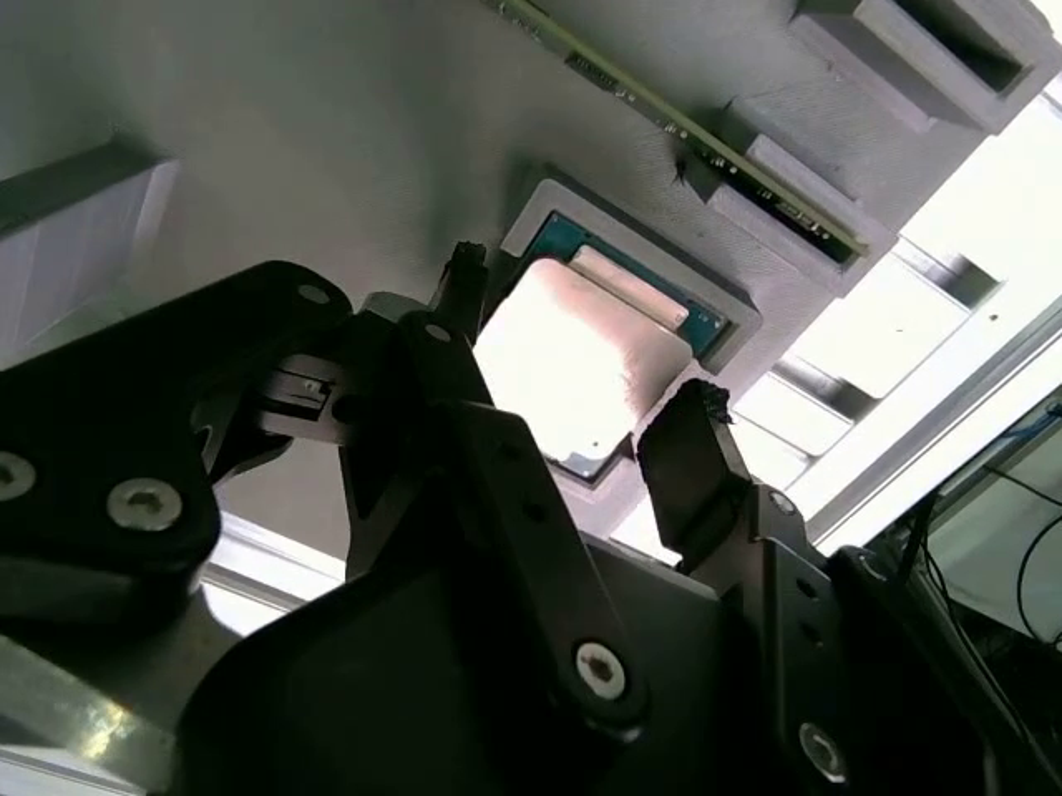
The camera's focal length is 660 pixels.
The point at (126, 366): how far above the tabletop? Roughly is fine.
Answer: It's 8 centimetres up.
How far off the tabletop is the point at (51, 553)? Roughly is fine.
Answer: It's 11 centimetres up.
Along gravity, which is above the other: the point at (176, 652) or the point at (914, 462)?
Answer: It's the point at (176, 652).
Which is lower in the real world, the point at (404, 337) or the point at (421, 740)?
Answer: The point at (404, 337) is lower.
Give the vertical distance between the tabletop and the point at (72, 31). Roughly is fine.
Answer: It's 0 centimetres up.
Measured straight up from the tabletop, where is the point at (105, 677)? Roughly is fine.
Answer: It's 11 centimetres up.
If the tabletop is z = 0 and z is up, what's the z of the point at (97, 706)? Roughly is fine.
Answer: It's 11 centimetres up.
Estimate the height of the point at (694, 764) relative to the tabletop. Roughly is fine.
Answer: Its height is 11 centimetres.
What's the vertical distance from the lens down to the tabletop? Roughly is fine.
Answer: The camera is at 15 centimetres.
